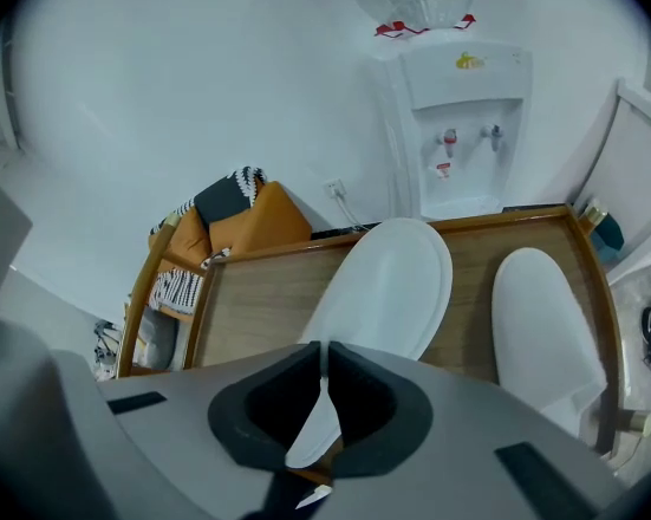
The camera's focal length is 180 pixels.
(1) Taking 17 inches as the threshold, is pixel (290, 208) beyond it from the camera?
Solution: yes
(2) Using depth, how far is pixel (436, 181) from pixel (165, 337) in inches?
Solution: approx. 94.1 inches
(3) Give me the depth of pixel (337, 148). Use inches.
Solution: approx. 24.3 inches
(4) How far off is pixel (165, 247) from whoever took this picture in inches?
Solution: approx. 11.5 inches
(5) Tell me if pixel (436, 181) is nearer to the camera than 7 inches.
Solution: no
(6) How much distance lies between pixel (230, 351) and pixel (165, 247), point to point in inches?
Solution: approx. 9.6 inches
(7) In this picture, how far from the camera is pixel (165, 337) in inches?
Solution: approx. 54.8 inches
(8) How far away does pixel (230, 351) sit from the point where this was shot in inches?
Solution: approx. 10.3 inches
